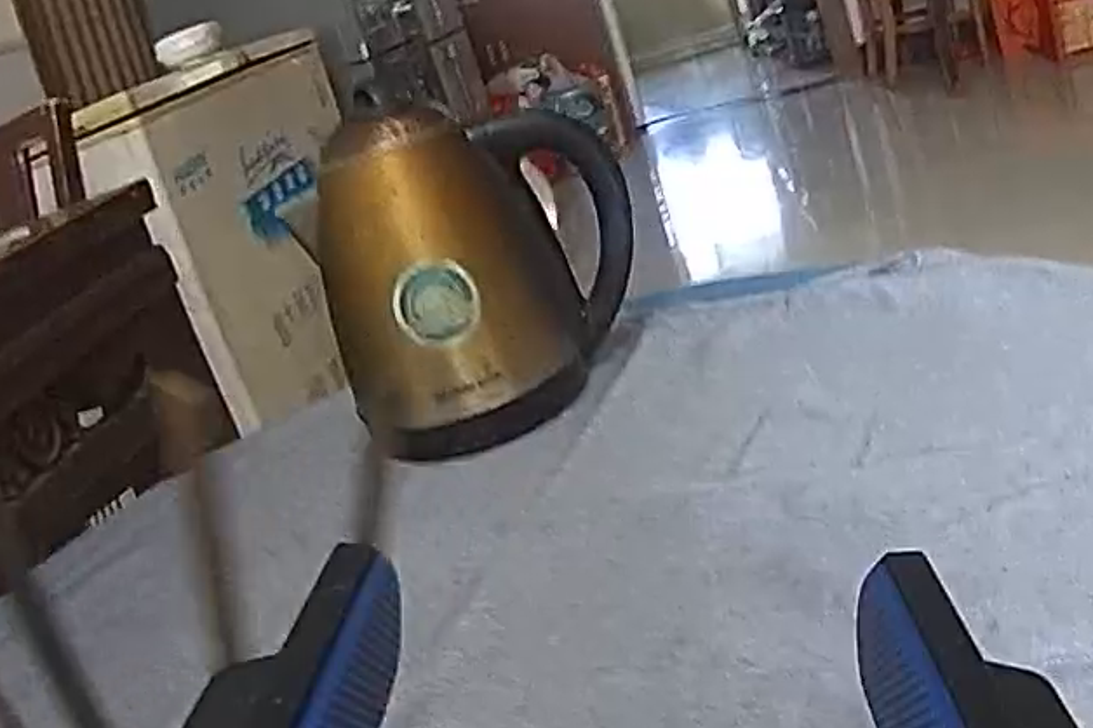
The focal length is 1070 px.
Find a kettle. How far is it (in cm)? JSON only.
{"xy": [465, 328], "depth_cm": 63.9}
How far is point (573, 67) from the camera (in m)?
4.632
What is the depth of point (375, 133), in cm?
64.5
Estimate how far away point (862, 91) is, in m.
4.151
